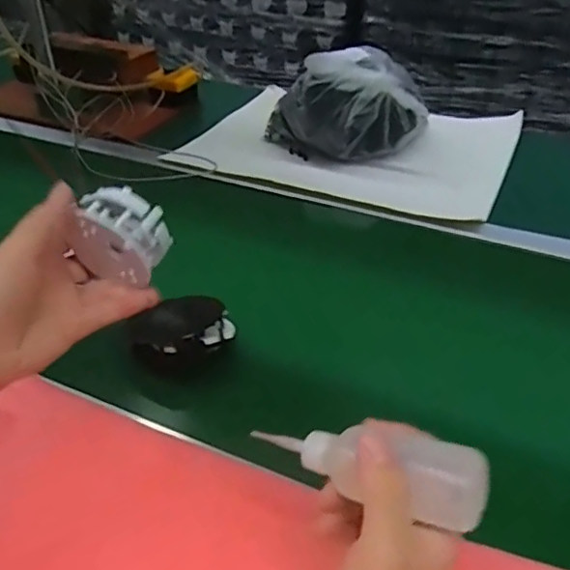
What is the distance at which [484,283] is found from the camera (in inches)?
28.96

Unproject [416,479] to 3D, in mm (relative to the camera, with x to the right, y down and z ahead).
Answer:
(59, 86, 262)

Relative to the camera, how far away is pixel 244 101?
3.565 ft

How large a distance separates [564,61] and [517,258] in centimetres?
140.1

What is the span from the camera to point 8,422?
18.38 inches

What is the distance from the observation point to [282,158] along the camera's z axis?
3.009 ft

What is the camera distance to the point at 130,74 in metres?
1.032

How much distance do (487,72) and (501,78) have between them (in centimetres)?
6.3

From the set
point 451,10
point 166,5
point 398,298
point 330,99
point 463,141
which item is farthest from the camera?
point 166,5

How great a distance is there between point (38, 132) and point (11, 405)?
2.214 ft

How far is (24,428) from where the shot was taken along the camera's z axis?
463mm

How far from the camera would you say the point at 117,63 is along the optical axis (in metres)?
1.036

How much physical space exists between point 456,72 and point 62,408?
5.722 ft

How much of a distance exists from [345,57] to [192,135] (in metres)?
0.281

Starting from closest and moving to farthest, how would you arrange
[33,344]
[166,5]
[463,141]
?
[33,344] → [463,141] → [166,5]

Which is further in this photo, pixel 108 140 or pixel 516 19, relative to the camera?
pixel 516 19

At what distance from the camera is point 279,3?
7.240ft

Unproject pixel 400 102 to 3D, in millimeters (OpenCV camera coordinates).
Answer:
(165, -261, 842)

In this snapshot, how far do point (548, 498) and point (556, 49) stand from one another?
1519mm

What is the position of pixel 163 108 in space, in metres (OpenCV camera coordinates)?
(-0.211, -0.306, 1.023)

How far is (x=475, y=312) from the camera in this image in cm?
74.6

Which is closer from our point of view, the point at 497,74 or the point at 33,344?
the point at 33,344

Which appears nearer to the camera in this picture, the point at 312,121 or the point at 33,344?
the point at 33,344
